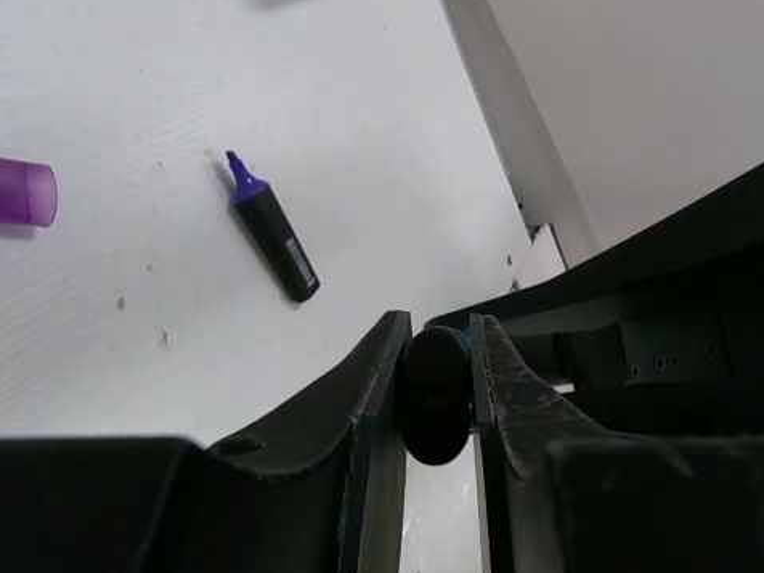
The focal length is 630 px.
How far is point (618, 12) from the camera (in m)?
0.79
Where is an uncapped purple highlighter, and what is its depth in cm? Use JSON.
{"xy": [273, 225], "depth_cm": 37.1}
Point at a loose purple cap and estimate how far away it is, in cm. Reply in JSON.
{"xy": [5, 188], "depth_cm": 24.0}
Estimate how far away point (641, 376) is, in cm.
21.7
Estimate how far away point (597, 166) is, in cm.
87.7
